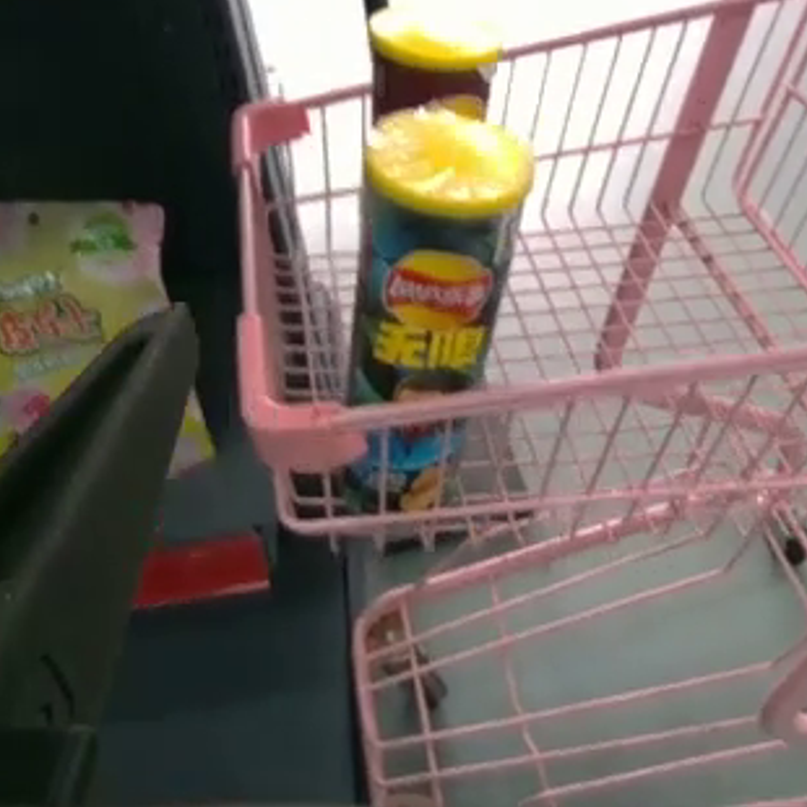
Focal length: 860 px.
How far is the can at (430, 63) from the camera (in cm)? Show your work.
Real size ≈ 6.2 cm
Edge pixels: (373, 63), (495, 63)
Size in pixels = 495 - 373 = 122 px
Distance from the camera = focal length · real size / size in pixels = 860 · 6.2 / 122 = 43.7 cm
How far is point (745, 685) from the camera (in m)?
1.013
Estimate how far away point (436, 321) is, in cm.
36.8
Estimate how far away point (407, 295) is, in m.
0.359
